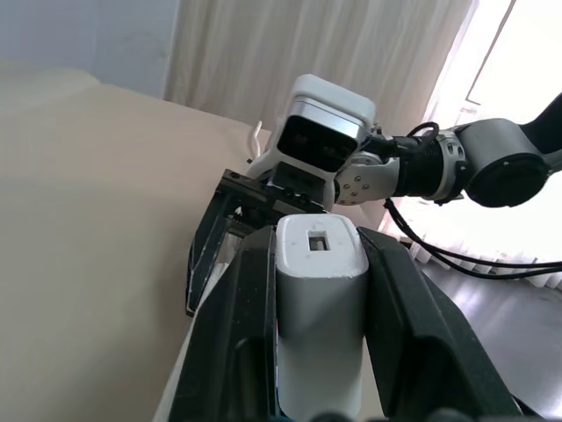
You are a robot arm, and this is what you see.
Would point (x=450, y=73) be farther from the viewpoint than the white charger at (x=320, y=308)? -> yes
